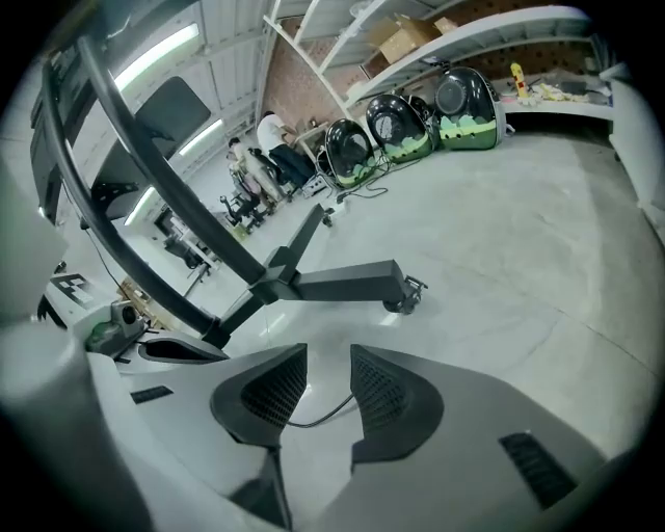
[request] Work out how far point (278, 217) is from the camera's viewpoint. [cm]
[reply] Depth: 195.5 centimetres.
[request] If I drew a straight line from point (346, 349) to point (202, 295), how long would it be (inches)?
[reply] Just about 83.0 inches.
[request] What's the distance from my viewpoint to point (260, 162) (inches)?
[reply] 91.3 inches.
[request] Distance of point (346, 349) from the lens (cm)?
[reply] Roughly 25.5 centimetres.
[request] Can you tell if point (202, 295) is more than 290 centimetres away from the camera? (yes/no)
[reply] no
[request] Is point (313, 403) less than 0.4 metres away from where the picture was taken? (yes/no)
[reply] yes
